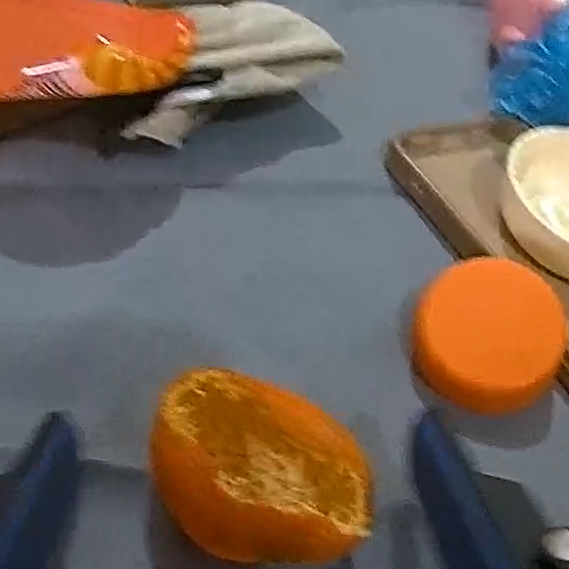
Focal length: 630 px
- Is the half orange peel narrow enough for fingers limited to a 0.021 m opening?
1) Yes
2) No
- 2
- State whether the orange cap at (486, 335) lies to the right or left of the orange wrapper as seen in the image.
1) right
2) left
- 1
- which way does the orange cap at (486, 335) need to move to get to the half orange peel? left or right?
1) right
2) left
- 2
